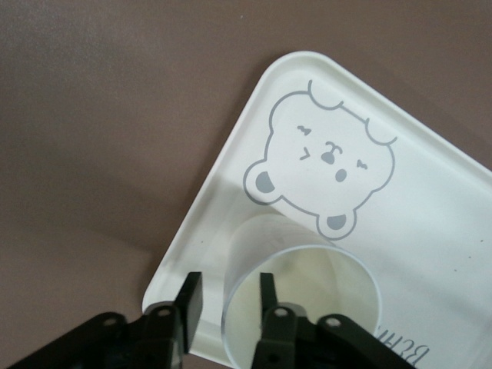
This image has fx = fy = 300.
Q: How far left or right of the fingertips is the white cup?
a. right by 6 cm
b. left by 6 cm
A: a. right by 6 cm
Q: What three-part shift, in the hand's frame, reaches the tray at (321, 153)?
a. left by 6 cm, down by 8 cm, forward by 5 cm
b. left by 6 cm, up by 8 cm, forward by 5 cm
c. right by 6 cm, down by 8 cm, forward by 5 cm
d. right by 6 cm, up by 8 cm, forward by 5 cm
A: d. right by 6 cm, up by 8 cm, forward by 5 cm
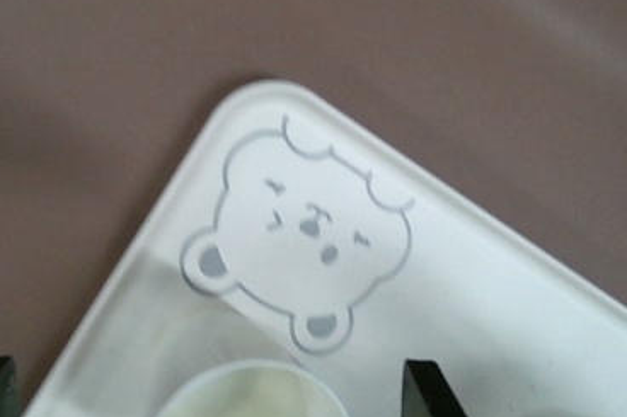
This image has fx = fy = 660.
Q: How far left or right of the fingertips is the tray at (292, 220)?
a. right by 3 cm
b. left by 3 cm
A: a. right by 3 cm
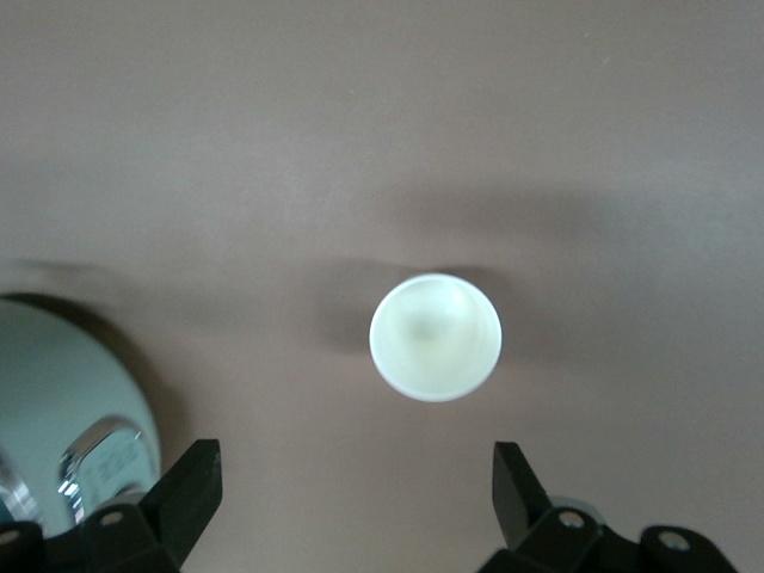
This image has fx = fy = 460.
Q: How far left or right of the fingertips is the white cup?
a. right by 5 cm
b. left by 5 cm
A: a. right by 5 cm
